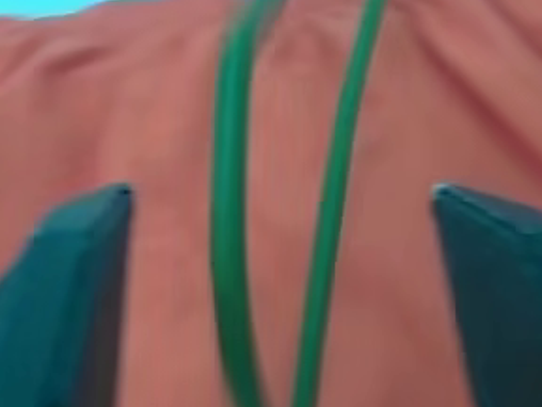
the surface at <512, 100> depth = 9.4 inches.
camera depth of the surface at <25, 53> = 11.0 inches.
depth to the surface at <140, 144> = 10.0 inches.
